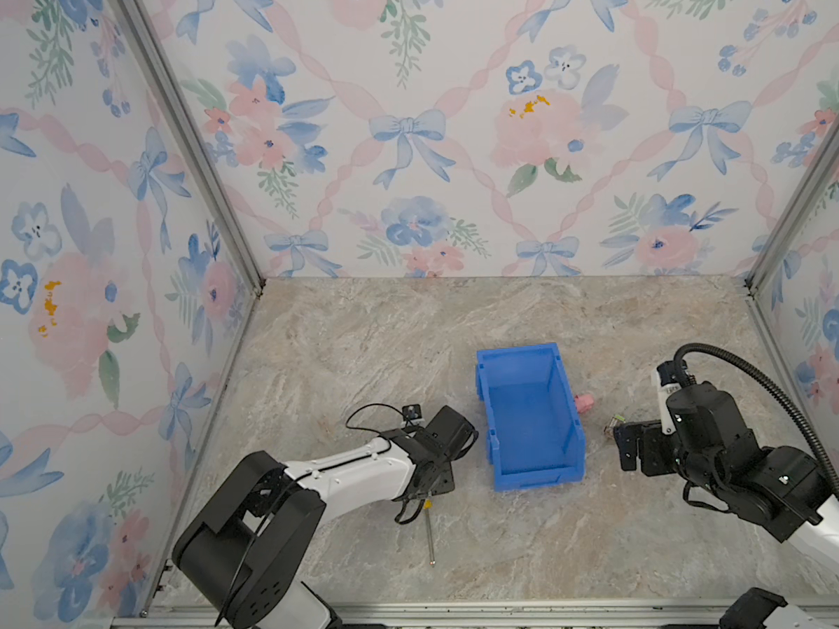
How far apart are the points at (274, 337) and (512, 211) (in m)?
0.58
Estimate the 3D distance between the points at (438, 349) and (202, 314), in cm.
47.9
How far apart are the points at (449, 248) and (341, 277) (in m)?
0.27
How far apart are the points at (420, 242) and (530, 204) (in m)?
0.26
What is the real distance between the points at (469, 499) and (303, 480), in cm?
46.1
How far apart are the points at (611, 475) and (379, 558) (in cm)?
41.9
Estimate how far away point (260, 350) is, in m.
1.10
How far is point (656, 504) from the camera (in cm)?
89.6
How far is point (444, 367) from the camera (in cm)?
107.6
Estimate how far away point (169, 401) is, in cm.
92.8
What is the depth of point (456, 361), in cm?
108.7
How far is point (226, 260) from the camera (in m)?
1.15
